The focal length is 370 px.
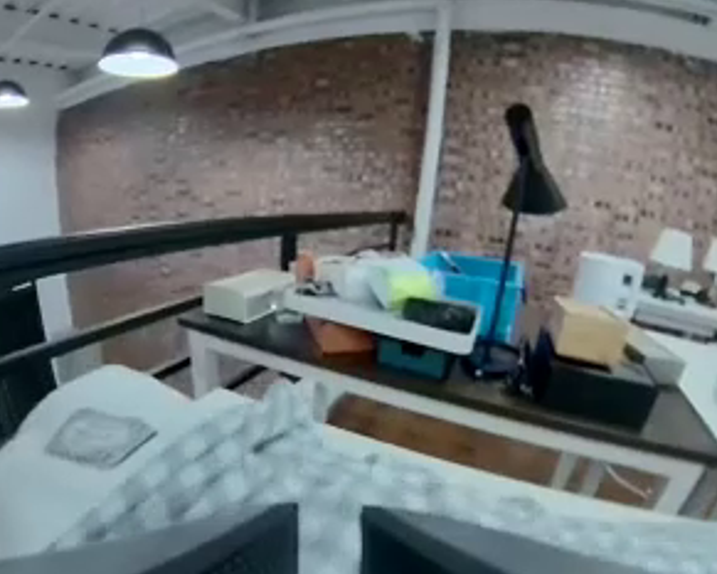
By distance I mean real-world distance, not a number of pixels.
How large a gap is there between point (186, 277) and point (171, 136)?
1.600m

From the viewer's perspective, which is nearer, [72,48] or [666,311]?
[666,311]

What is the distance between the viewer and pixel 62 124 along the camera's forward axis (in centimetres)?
464.3

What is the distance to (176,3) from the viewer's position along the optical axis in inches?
120.88

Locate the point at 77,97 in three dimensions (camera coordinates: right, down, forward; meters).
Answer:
(-3.950, -2.851, 4.271)

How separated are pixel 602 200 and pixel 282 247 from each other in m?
2.211

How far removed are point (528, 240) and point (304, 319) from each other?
85.62 inches

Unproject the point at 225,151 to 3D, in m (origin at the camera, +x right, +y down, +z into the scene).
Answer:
(-1.300, -1.371, 3.494)

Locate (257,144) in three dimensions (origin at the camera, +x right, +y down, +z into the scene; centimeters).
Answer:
(-92.8, -135.6, 333.9)

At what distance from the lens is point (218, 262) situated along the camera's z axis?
12.307 ft

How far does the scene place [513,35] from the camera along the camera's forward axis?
2.359 meters

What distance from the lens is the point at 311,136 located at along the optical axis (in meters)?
3.115

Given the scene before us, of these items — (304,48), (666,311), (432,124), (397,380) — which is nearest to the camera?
(397,380)

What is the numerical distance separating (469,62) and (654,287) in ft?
6.393

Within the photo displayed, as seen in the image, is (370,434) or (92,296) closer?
(370,434)

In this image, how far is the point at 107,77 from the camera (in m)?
3.842

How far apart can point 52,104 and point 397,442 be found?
22.132 feet

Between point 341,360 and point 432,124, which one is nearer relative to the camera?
point 341,360

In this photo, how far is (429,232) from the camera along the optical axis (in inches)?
112.42

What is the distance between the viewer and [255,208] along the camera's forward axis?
3472mm

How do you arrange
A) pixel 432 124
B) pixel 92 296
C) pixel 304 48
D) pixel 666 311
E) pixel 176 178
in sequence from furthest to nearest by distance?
pixel 92 296
pixel 176 178
pixel 304 48
pixel 432 124
pixel 666 311

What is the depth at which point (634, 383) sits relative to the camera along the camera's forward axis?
545 mm

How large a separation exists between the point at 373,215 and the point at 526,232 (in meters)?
1.144
